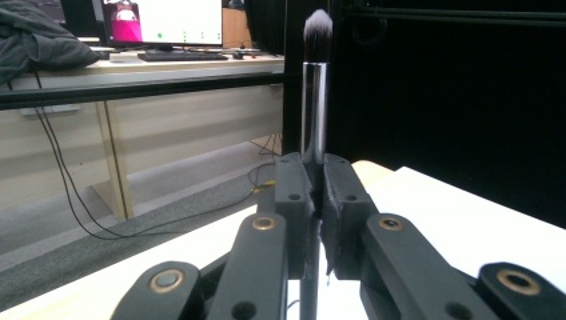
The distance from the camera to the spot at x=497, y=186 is 109.5 centimetres.
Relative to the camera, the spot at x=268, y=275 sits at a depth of 5.4 centimetres.
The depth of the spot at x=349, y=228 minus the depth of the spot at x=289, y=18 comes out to -115.3 centimetres.
